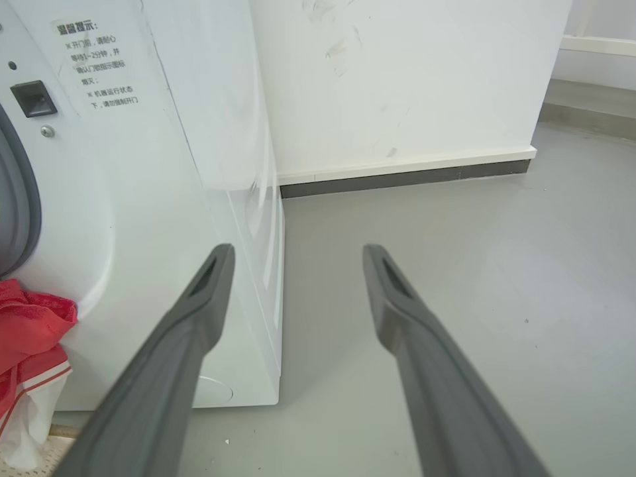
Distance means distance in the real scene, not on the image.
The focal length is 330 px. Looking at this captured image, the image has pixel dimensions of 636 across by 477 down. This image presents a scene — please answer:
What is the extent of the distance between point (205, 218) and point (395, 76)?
672 mm

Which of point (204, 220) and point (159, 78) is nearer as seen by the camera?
point (159, 78)

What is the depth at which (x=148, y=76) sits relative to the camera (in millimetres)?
181

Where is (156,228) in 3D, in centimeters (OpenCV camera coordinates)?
(-12.9, -0.8, 25.0)

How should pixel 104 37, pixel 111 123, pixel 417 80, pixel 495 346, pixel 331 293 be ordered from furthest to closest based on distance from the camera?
pixel 417 80, pixel 331 293, pixel 495 346, pixel 111 123, pixel 104 37

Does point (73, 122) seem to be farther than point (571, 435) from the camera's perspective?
No

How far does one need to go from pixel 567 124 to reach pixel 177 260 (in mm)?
1354

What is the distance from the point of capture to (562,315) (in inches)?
23.46

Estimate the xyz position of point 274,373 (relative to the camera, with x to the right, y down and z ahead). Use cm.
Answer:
(-6.2, 19.2, 45.8)

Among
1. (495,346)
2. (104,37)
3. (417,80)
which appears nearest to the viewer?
(104,37)

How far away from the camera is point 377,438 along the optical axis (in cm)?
46.4

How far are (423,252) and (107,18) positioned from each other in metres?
0.69

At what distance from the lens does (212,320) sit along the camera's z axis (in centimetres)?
8.3

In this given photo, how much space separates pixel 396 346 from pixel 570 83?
1.62 m

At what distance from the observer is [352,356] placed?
0.56 meters

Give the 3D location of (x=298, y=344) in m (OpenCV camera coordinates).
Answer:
(-0.037, 0.190, 0.586)

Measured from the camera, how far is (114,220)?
0.24 metres

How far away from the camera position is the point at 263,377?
423mm

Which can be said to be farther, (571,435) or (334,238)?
(334,238)

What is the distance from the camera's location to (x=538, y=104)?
0.81m

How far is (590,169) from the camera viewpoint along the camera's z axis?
922mm

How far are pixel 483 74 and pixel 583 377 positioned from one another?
637mm

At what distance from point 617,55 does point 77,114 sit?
5.266ft
